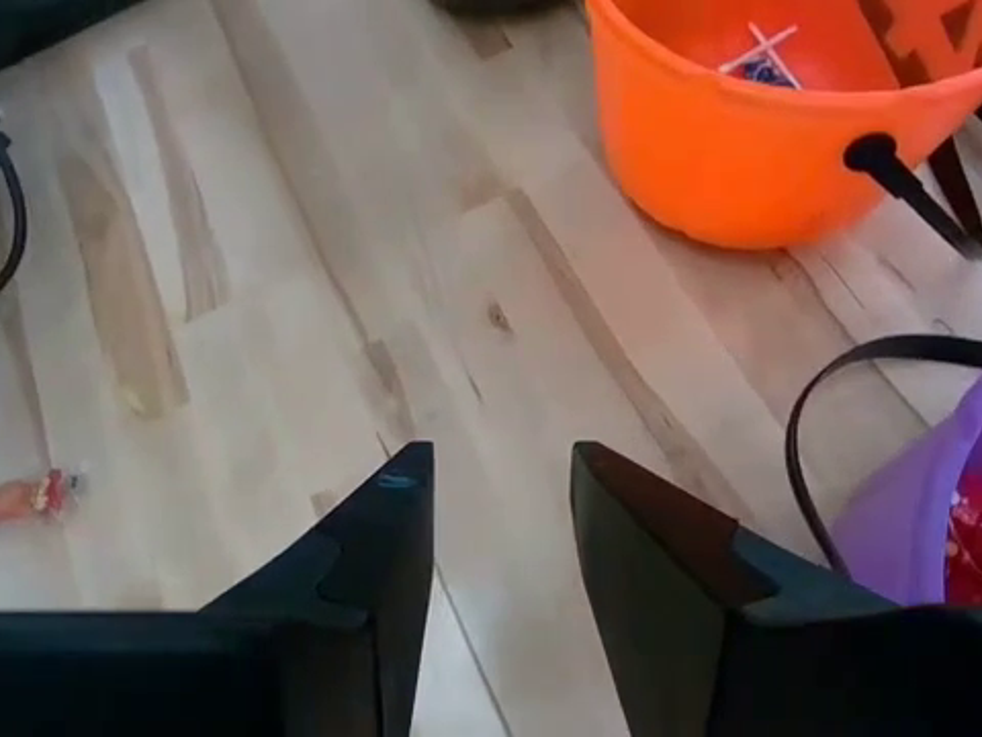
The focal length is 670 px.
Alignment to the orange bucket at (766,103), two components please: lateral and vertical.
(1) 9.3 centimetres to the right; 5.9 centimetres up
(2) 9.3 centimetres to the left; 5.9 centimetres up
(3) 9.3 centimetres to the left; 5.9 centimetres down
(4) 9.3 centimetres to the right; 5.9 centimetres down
(1) 9.3 centimetres to the right; 5.9 centimetres up
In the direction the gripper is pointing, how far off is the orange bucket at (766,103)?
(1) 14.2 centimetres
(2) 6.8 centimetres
(1) 14.2 centimetres
